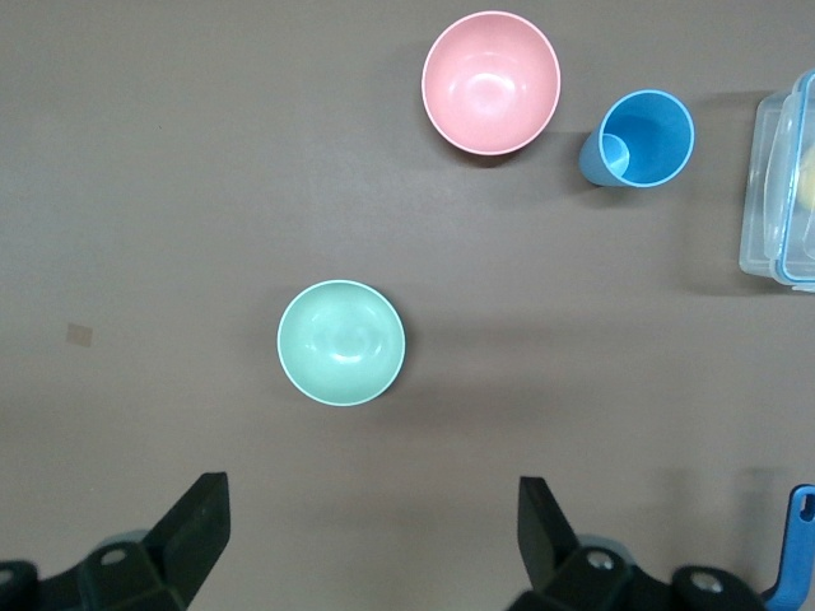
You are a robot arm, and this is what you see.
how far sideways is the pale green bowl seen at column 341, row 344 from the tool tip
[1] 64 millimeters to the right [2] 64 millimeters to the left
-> 2
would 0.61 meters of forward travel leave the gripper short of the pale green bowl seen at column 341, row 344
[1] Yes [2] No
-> 2
